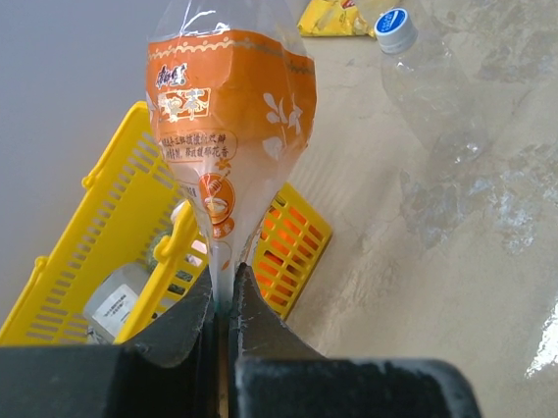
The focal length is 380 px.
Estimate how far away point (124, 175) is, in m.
0.614
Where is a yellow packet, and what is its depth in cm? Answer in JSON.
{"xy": [332, 15], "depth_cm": 72.5}
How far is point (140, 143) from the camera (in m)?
0.615
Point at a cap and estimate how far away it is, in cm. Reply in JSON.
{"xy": [395, 30], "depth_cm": 32.1}
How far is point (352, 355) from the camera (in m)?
0.440
